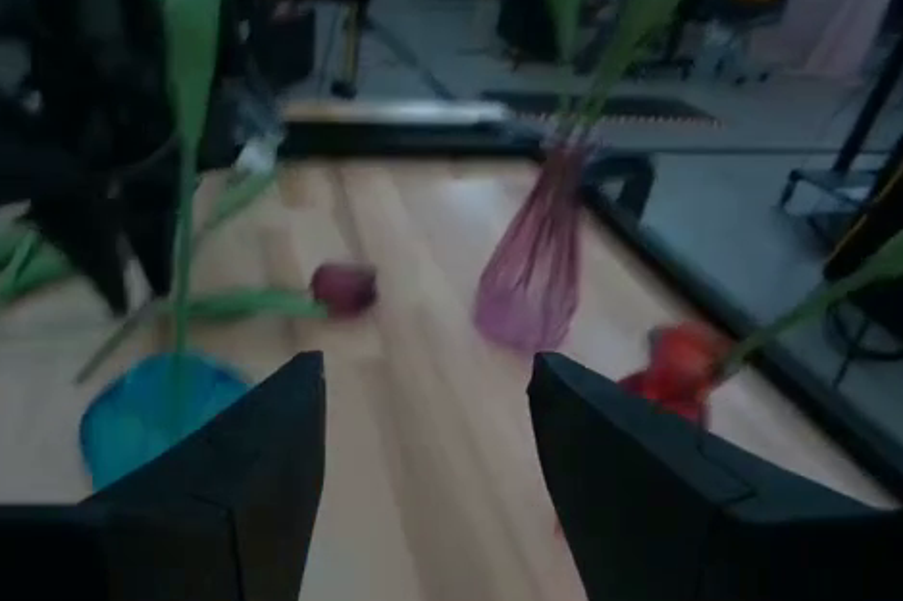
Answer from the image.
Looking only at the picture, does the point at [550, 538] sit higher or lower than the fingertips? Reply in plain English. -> The point at [550, 538] is lower in the picture.
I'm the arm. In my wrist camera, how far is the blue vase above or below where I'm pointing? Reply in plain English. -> I'd say 0.078 m down.
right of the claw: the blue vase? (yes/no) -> No.
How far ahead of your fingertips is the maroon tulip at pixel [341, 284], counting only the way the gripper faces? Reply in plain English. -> Something like 0.293 m.
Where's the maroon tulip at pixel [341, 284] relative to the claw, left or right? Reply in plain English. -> left
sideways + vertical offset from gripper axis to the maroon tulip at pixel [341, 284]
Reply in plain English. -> Move the gripper 0.034 m left and 0.100 m down.
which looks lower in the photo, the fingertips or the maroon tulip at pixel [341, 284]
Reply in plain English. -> In the photo, the fingertips appear lower than the maroon tulip at pixel [341, 284].
